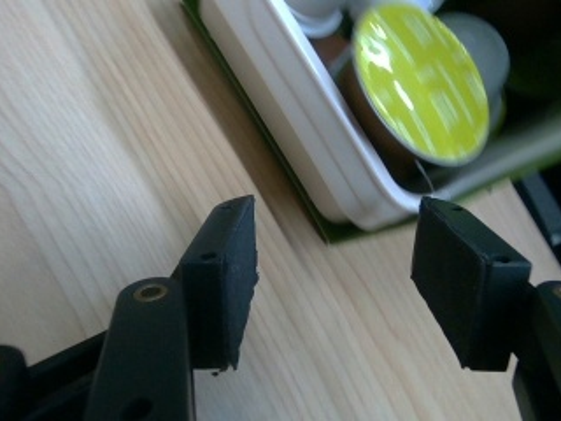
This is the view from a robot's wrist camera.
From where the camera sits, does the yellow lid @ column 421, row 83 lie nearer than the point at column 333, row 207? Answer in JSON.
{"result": true}
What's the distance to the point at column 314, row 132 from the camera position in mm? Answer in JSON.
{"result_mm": 121}
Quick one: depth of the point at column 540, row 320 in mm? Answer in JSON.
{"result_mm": 61}
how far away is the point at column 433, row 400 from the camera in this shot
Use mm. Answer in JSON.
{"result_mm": 188}
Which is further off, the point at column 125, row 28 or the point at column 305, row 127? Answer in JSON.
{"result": "point at column 125, row 28"}
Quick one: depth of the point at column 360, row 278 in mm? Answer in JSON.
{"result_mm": 189}
